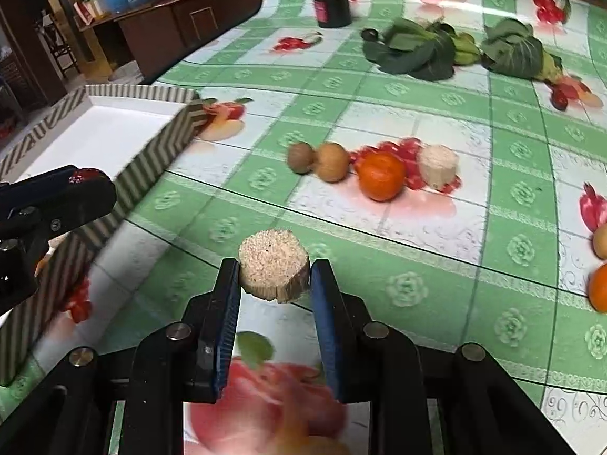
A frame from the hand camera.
Relative to the camera, the yellowish fruit seen at 332,159 sits at a depth of 22.0 centimeters.
Looking at the dark bottle and the beige cake-like chunk seen at 273,259, the one further back is the dark bottle.
Side to side, the width of the beige cake-like chunk seen at 273,259 is about 2.5 centimeters.
The breadth of the yellowish fruit seen at 332,159 is about 2.3 centimeters.
